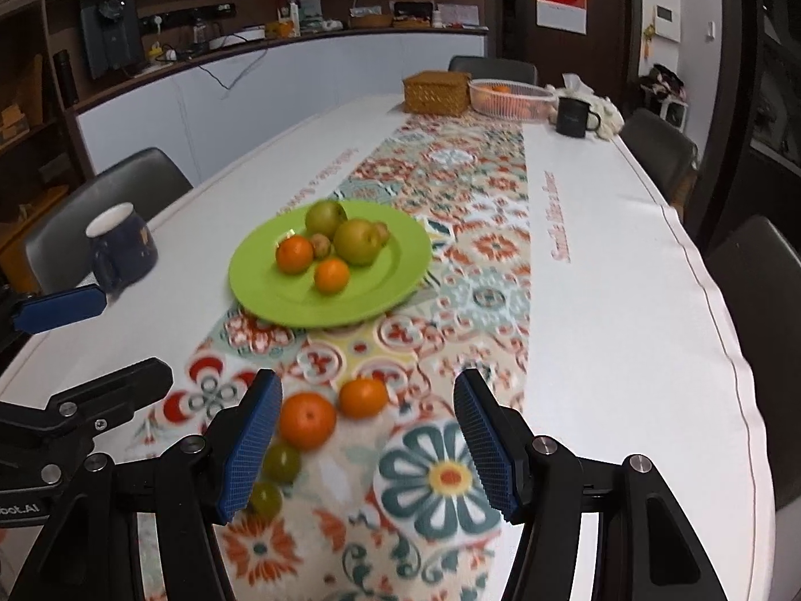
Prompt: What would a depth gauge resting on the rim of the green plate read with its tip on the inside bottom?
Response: approx. 1.6 centimeters

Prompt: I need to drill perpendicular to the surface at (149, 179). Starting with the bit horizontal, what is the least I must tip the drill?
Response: approx. 33°

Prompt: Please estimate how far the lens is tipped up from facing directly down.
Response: approx. 46°

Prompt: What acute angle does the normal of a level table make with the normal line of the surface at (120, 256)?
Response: approx. 87°

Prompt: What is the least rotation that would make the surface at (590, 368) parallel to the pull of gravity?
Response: approx. 90°

